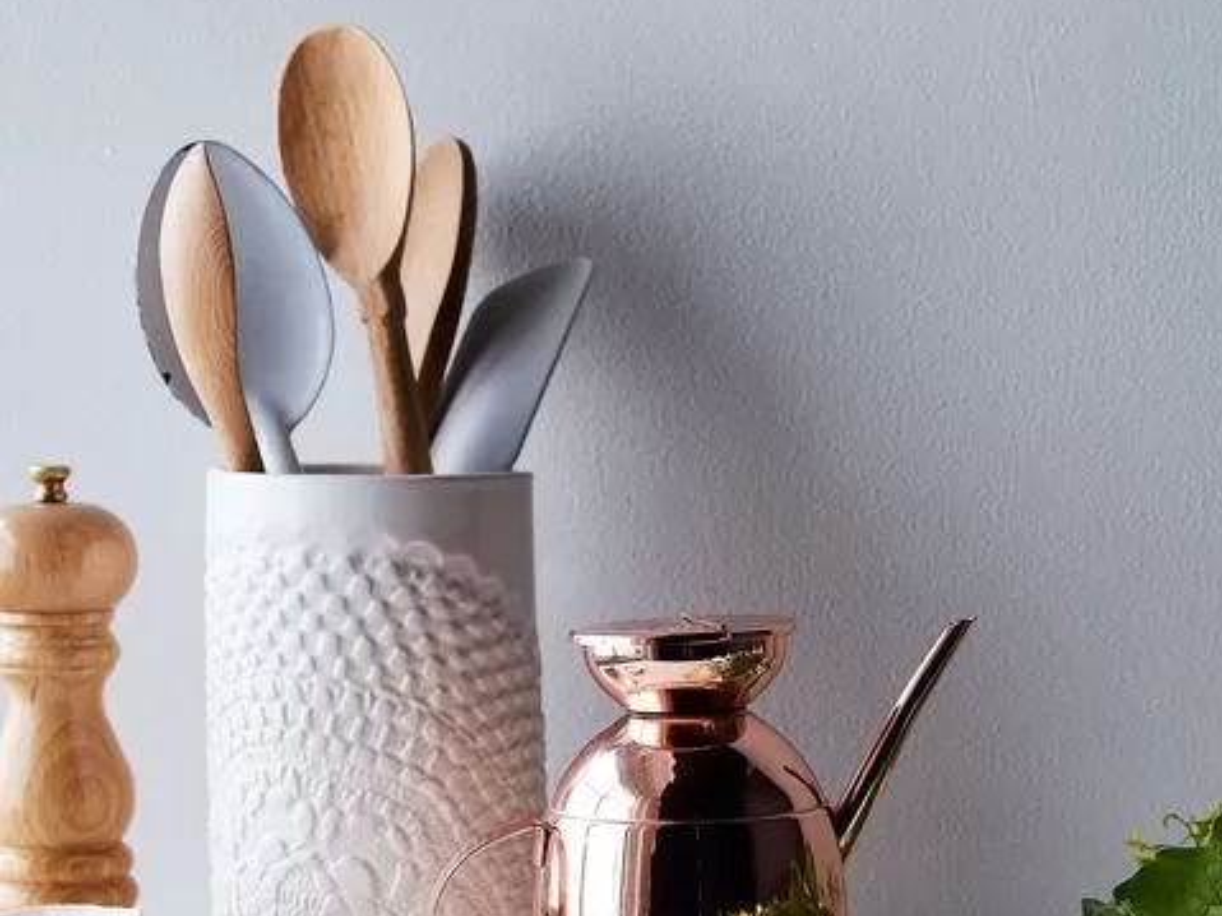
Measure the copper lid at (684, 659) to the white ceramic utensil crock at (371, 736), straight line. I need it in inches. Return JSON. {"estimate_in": 5.3}
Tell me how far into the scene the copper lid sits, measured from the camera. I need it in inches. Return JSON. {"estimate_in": 44.6}
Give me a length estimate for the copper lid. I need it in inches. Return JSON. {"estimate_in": 2.4}
